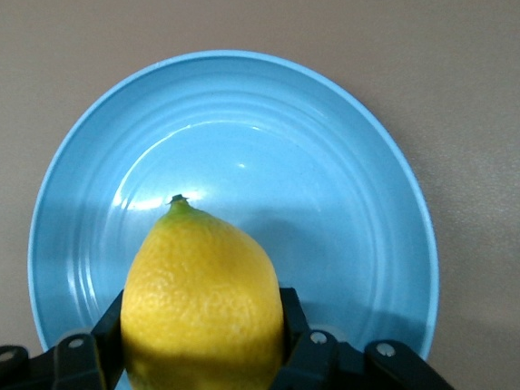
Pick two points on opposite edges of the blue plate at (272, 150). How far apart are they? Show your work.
Actual span ≈ 18.7 cm
Opposite edges: (38, 196), (425, 206)
Span in pixels = √((425 − 38)² + (206 − 196)²) = 387 px
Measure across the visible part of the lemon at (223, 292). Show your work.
Actual span ≈ 5.7 cm
Opposite edges: (123, 292), (279, 292)
Span in pixels = 279 − 123 = 156 px
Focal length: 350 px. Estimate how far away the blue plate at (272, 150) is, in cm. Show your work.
Depth = focal length × actual span ÷ span in pixels = 350 × 18.7 ÷ 387 = 16.9 cm
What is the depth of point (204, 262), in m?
0.122
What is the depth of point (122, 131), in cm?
19.1
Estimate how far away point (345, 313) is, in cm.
15.5
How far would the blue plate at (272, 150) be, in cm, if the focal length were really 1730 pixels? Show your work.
Depth = focal length × actual span ÷ span in pixels = 1730 × 18.7 ÷ 387 = 83.6 cm
